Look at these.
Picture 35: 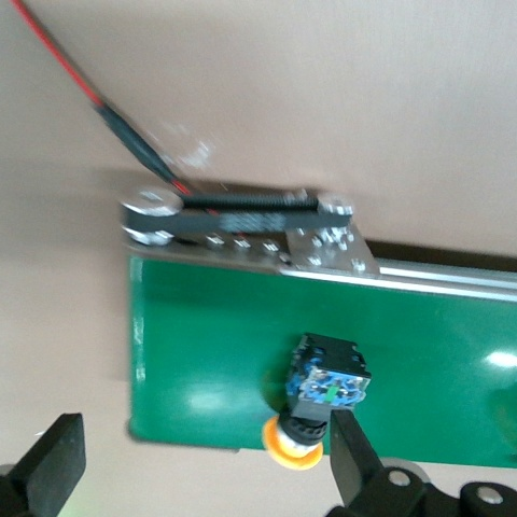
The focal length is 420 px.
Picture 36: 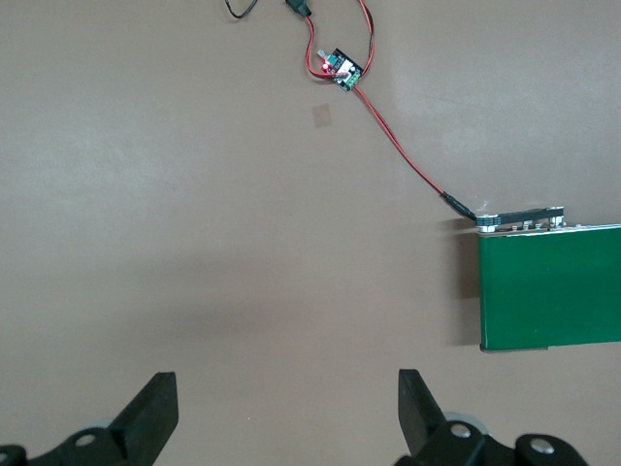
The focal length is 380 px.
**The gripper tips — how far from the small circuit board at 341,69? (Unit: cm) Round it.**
45 centimeters

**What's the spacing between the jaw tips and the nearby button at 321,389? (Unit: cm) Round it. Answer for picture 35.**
9 centimeters

